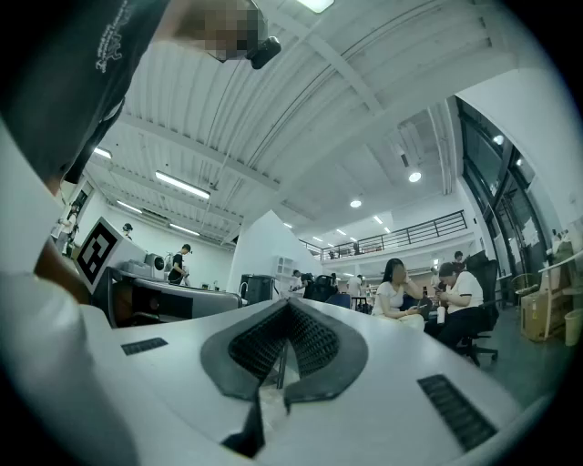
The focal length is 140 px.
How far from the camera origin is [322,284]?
6.084 ft

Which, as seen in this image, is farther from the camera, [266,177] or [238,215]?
[238,215]

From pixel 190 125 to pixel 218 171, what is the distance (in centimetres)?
95.9

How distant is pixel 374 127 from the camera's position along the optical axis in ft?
3.75

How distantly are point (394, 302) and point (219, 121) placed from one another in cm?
293.0

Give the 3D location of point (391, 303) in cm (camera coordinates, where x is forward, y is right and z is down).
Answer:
(108.0, 100.0, 74.8)

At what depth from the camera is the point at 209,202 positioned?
3078mm

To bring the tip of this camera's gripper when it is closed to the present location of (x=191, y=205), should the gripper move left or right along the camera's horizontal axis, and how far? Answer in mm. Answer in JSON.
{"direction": "left", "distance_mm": 2467}

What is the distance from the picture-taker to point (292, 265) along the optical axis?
4.83m

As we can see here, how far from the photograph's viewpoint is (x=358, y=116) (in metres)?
1.24

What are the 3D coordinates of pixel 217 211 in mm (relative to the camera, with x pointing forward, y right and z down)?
(3349, -1927, -441)

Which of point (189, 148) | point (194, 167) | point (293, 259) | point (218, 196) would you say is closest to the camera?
point (189, 148)

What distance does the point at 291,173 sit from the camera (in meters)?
2.19

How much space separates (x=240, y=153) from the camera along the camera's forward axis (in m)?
1.89

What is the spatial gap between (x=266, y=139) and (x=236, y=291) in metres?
3.10

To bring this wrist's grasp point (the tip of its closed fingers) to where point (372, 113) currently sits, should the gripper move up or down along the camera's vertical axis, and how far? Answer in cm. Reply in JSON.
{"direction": "up", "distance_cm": 128.3}

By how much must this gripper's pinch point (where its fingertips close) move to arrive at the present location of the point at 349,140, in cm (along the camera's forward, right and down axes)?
(125.6, 69.0, -107.3)

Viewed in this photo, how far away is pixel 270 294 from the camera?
9.136 ft

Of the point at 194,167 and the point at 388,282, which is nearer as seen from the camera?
the point at 388,282

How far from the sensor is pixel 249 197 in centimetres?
288.8

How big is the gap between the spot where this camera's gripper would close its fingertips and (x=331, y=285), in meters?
2.04

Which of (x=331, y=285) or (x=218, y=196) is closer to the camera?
(x=331, y=285)

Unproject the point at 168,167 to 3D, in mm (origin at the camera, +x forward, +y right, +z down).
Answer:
(2080, -2470, -1240)

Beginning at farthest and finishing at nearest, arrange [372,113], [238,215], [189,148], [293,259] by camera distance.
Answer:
1. [293,259]
2. [238,215]
3. [189,148]
4. [372,113]

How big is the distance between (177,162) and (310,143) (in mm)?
2420

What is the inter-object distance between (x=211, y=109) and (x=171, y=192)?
2525 millimetres

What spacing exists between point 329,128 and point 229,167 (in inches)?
59.58
